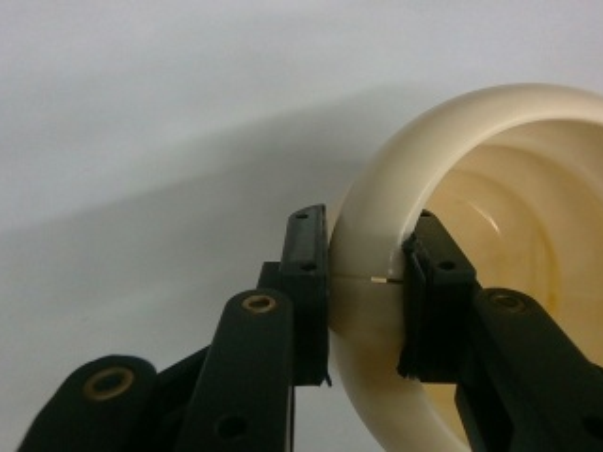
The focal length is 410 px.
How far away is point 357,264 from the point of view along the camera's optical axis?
0.077 metres

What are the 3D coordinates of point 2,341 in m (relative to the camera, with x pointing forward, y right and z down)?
(0.165, -0.117, 0.046)

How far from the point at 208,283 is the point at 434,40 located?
17.4cm

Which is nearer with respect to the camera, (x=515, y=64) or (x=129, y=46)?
(x=129, y=46)

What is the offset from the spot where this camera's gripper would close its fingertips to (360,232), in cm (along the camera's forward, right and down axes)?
(-3.5, -0.4, -0.6)

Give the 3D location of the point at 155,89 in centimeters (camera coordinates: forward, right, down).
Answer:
(19.0, -6.6, -6.2)

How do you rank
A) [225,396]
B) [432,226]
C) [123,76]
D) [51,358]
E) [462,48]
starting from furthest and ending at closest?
[462,48] → [123,76] → [51,358] → [432,226] → [225,396]

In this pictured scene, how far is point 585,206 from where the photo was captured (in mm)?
102

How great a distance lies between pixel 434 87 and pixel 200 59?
0.395ft

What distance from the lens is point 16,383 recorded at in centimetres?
16.4

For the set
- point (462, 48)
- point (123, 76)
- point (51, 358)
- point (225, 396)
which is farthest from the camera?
point (462, 48)

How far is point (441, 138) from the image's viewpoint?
0.077 meters

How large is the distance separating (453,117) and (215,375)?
0.064 meters

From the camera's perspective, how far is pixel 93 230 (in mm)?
176

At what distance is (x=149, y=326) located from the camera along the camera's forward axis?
0.175 meters

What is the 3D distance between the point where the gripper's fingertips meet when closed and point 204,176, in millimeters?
99

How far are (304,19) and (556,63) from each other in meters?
0.151

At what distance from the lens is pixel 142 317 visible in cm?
17.5

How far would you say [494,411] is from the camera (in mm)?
60

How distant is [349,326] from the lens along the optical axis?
3.06 inches

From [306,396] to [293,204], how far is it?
0.284ft

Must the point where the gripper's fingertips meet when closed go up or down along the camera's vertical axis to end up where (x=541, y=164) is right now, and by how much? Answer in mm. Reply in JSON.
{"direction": "up", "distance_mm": 24}

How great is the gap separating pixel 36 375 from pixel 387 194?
0.164m

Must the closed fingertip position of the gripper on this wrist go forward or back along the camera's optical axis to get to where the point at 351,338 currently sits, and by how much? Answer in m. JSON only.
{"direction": "back", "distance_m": 0.035}

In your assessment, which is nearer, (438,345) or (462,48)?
(438,345)

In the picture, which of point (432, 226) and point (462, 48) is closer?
point (432, 226)

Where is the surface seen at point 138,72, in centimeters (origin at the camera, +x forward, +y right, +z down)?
(19.0, -7.4, -7.0)
